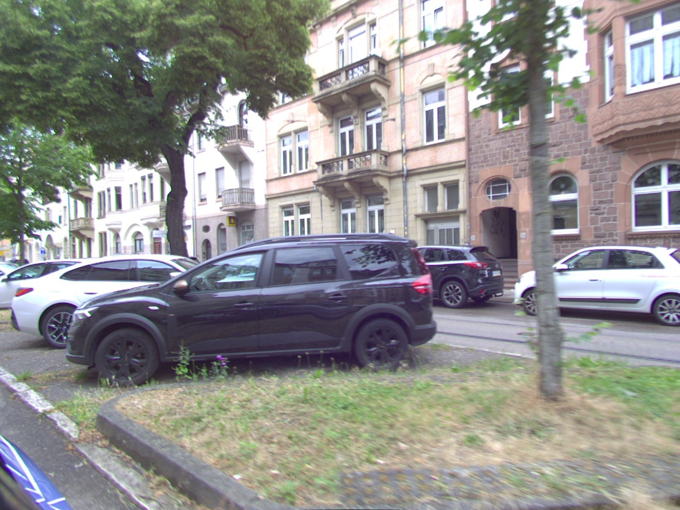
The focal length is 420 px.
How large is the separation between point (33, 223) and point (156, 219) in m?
16.3

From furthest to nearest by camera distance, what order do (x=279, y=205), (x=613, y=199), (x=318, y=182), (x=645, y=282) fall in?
1. (x=279, y=205)
2. (x=318, y=182)
3. (x=613, y=199)
4. (x=645, y=282)

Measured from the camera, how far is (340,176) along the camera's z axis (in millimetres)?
18176

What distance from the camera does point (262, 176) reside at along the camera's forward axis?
23521 millimetres

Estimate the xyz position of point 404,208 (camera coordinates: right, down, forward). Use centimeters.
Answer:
(265, -186, 1710)

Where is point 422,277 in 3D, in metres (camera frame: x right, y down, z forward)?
(0.99, 0.26, 5.03)

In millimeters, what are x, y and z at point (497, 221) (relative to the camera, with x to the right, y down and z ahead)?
(6271, -1295, 16590)

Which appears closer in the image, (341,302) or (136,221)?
(341,302)

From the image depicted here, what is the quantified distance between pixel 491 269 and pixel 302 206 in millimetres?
12787

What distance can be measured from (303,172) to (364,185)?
4.16 meters

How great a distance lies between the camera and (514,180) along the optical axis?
14.1 metres

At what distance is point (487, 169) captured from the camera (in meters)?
14.7

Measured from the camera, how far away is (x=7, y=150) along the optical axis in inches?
544

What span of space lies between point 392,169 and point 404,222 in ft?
7.17

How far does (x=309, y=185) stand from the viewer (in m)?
21.2

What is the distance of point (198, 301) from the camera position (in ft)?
15.8

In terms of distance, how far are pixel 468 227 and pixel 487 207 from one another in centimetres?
95

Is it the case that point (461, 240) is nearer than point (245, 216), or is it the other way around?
point (461, 240)

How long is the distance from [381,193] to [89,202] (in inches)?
1479

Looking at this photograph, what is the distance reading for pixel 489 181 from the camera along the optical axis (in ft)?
48.8

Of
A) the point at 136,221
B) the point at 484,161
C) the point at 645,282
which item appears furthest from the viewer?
the point at 136,221

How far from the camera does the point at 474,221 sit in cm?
1520

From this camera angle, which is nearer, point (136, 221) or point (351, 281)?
point (351, 281)
